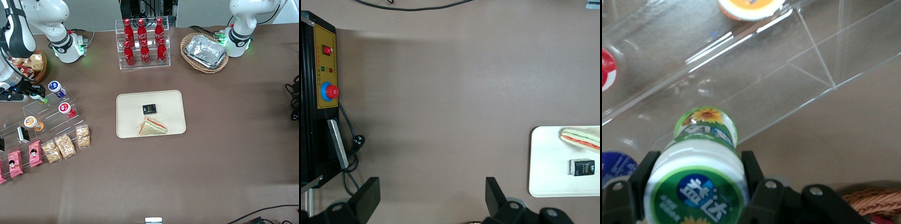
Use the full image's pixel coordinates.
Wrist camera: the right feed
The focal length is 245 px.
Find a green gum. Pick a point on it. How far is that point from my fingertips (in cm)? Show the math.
Where the fingertips would meet: pixel (702, 160), depth ≈ 15.5 cm
Green gum: pixel (701, 174), depth ≈ 11.6 cm
Forward = object depth − fingertip depth = 11.6 − 15.5 = -3.9 cm
Right of the fingertips ≈ 0.2 cm
Down from the fingertips ≈ -0.6 cm
Total distance = √(forward² + right² + down²) = √((-3.9)² + 0.2² + (-0.6)²) = 4.0 cm
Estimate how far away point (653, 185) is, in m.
0.117
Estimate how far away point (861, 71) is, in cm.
34.8
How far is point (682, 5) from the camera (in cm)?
33.2
